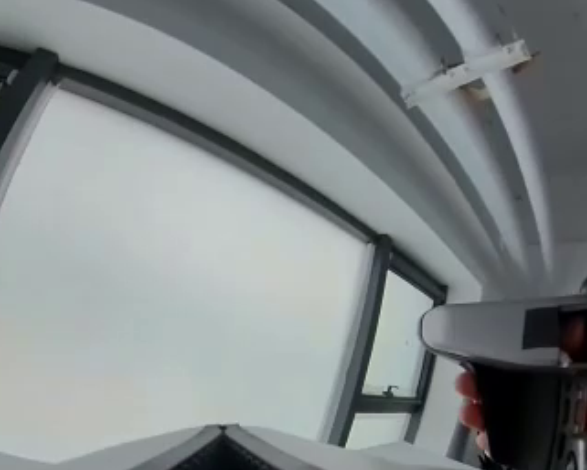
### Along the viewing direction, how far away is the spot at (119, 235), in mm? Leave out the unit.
740

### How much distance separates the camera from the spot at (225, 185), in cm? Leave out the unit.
101.9

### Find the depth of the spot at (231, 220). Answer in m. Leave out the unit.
1.013

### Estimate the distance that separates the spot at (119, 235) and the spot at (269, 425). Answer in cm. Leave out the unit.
97.4

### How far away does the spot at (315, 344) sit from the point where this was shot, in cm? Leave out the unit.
121.8

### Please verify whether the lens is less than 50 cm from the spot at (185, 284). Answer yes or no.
no

